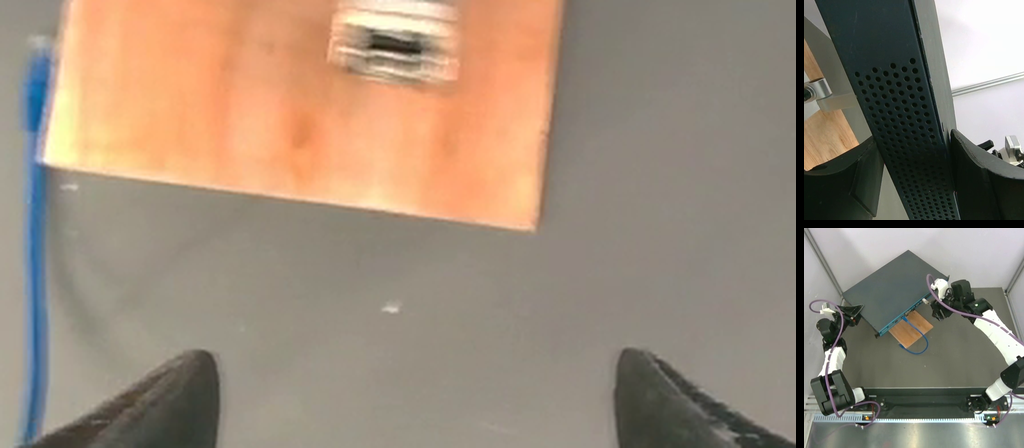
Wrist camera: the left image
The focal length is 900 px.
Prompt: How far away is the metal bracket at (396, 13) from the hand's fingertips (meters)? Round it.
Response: I'd put it at 0.06 m.

